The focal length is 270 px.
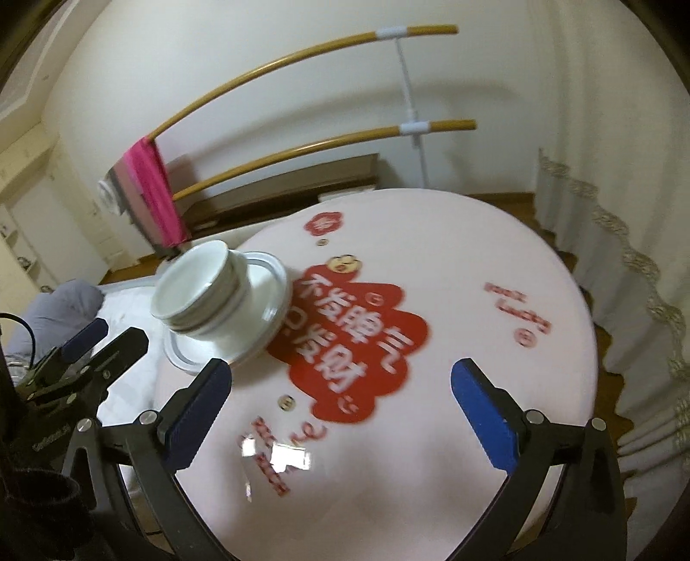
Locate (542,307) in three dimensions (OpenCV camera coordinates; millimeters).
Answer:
(224, 25, 228)

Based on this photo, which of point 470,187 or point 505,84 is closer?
point 505,84

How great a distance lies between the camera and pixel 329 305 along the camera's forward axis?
0.324 m

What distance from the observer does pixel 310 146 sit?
3.621 ft

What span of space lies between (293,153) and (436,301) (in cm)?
111.6

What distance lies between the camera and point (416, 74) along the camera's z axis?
992 mm

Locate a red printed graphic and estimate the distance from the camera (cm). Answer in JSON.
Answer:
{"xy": [354, 341], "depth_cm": 28.0}

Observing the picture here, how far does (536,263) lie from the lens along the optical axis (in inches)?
10.52

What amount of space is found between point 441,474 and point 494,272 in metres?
0.231

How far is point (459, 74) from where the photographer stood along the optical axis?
0.933 metres

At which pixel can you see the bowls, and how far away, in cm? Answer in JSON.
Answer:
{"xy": [199, 294], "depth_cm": 22.2}

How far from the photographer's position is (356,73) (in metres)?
1.043

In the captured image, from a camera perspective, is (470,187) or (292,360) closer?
(292,360)

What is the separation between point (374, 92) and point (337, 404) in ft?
4.665

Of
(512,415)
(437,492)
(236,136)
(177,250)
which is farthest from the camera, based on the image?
(177,250)

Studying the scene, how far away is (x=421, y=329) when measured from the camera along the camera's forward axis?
0.871 feet

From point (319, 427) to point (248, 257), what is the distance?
0.873 ft

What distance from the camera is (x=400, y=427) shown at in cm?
20.1

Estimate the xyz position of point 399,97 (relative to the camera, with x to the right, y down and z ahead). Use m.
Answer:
(0.310, -0.967, 1.105)
